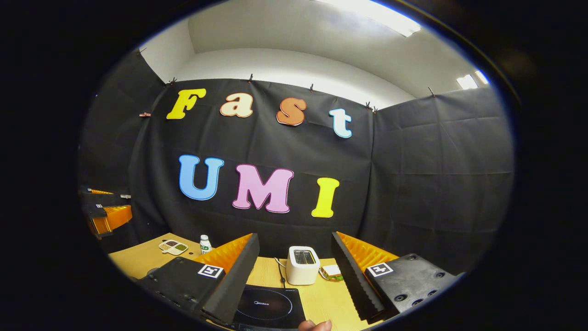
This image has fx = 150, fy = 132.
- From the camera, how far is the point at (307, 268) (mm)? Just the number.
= 463
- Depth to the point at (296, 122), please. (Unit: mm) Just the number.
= 1045
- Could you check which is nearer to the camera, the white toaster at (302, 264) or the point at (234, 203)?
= white toaster at (302, 264)
